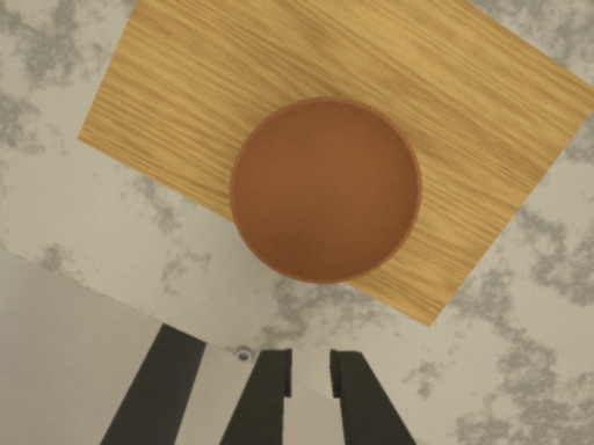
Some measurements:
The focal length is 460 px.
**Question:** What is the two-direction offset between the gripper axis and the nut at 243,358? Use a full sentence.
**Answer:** You point straight at the nut at 243,358 after moving 51 mm left and 153 mm down.

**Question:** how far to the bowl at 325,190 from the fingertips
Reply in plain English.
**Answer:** Straight-line range from the fingertips to the bowl at 325,190: 238 mm.

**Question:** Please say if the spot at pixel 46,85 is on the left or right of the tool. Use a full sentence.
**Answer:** In the photo, the spot at pixel 46,85 is found to the left of the gripper.

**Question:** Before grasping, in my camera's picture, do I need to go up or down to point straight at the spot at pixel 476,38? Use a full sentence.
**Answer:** For the jaws to point directly at the spot at pixel 476,38, the camera frame direction is up.

